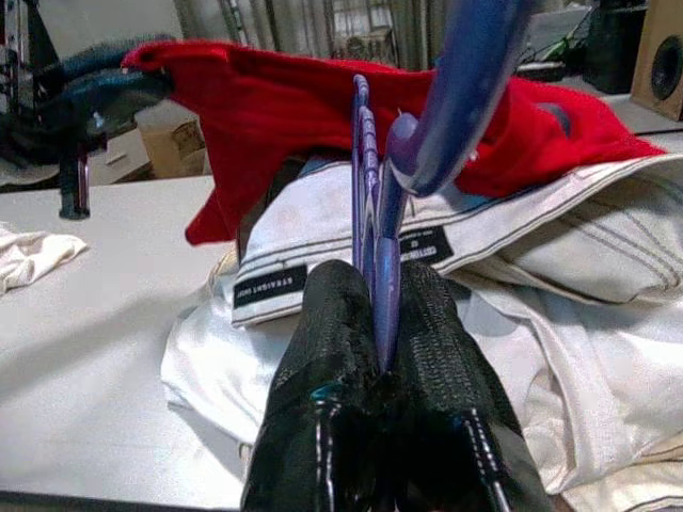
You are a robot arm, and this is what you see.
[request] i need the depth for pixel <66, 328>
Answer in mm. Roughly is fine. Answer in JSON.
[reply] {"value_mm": 506}
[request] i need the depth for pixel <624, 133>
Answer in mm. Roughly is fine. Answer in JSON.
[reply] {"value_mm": 280}
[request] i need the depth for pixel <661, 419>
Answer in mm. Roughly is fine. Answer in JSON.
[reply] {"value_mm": 242}
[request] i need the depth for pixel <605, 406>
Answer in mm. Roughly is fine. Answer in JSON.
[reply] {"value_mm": 241}
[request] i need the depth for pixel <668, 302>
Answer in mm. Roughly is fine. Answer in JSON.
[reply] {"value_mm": 262}
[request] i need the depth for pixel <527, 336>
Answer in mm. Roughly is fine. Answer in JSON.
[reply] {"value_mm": 264}
